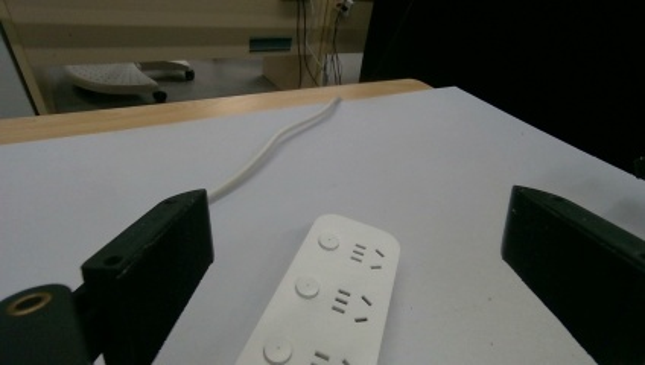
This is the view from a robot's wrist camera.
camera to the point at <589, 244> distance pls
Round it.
Approximately 7 cm.

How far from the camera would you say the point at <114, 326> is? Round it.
Approximately 6 cm.

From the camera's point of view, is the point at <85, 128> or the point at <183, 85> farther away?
The point at <183, 85>.

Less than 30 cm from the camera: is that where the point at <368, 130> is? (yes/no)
No.

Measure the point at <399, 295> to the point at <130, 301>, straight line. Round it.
Approximately 22 cm.

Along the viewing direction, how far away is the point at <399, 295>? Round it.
Approximately 25 cm.

